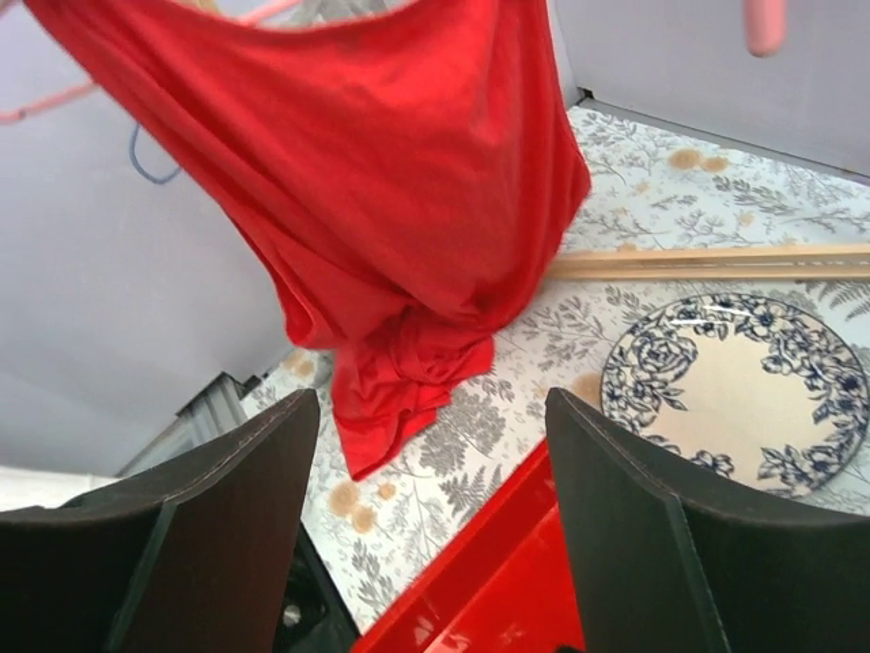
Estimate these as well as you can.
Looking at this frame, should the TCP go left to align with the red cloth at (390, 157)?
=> Yes.
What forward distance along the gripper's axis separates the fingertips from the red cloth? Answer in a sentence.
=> The along-axis distance from the fingertips to the red cloth works out to 27.3cm.
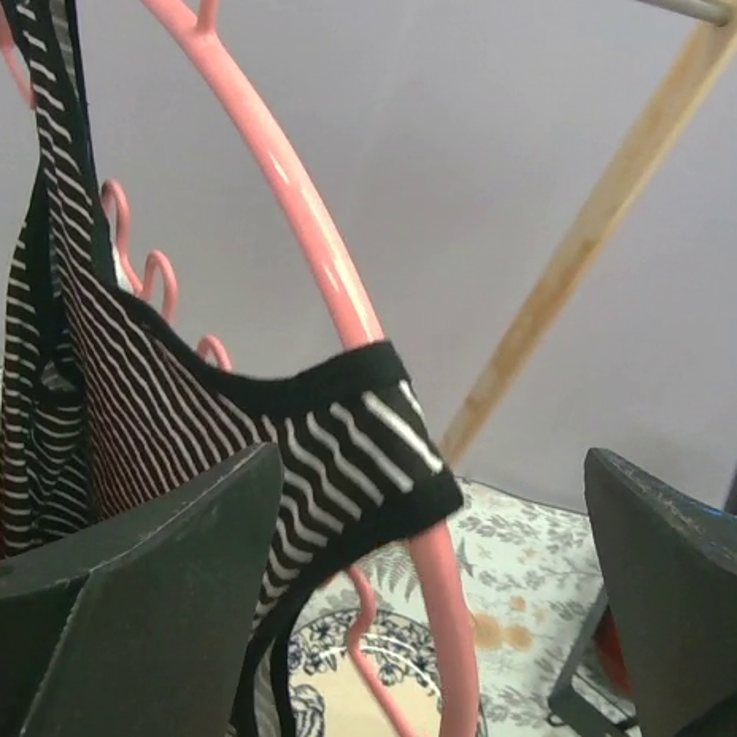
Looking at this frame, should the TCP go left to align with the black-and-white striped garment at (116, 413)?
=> Yes.
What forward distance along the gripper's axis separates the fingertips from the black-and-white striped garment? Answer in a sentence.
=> The along-axis distance from the fingertips to the black-and-white striped garment works out to 9.0cm.
